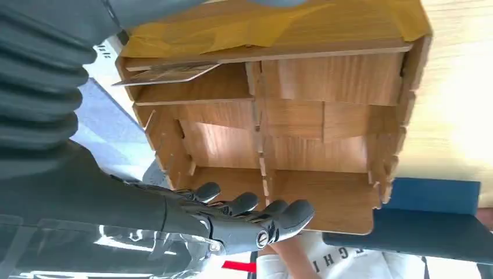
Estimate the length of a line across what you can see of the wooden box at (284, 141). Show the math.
Physical size ~ 20.4 cm
Edge pixels: (152, 149), (405, 134)
Apparent size = sqrt((405 - 152)**2 + (149 - 134)**2) = 253 px
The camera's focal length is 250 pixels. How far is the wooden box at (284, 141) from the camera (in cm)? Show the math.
Depth = focal length * physical size / apparent size = 250 * 20.4 / 253 = 20.2 cm
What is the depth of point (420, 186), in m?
0.41
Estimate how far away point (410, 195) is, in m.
0.41
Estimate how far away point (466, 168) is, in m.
0.37
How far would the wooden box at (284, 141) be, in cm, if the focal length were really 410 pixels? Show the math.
Depth = focal length * physical size / apparent size = 410 * 20.4 / 253 = 33.1 cm
